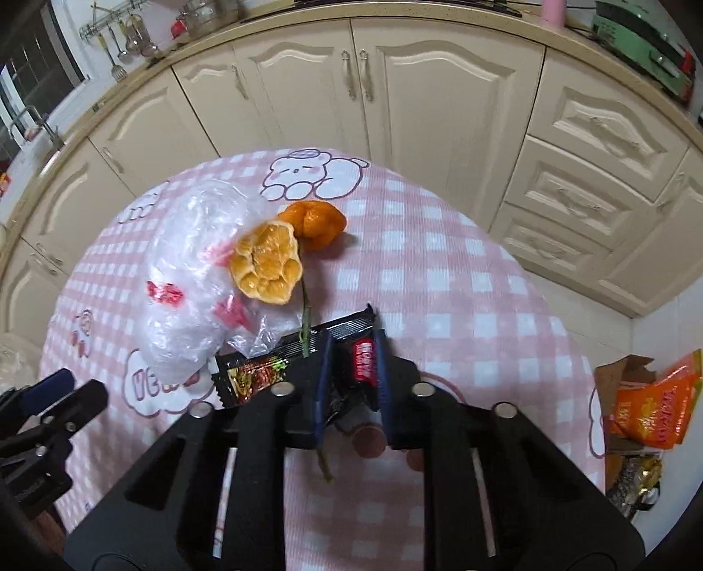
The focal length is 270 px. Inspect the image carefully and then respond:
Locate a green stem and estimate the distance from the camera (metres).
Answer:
[306,325], 0.122 metres

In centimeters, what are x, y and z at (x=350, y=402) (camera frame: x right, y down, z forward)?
(-0.1, 5.9, 11.0)

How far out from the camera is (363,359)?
10.9 centimetres

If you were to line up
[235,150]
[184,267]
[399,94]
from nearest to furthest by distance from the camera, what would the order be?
[184,267]
[399,94]
[235,150]

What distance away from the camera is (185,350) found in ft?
0.325

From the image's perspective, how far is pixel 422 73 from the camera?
45.7cm

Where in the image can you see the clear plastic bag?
[189,281]

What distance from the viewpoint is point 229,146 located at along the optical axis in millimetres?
1013

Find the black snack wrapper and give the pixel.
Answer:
(281,364)

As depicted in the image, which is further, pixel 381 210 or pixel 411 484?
pixel 381 210

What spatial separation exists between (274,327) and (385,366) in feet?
0.178

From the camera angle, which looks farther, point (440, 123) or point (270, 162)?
point (440, 123)

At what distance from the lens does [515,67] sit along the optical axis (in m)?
0.338

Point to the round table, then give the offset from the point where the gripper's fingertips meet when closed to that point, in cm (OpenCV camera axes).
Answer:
[462, 263], offset (5.8, -4.0, 1.0)

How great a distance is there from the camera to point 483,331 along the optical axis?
121 millimetres

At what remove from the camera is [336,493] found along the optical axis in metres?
0.094

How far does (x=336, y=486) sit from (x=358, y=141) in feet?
2.602

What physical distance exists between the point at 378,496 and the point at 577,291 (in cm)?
106.0

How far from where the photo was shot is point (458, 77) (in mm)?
427

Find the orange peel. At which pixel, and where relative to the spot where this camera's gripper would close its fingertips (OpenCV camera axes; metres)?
(268, 263), offset (-0.039, -0.040, -0.014)

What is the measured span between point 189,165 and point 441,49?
1.104m

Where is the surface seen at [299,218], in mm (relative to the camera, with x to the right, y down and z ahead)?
(-26, -25, 128)
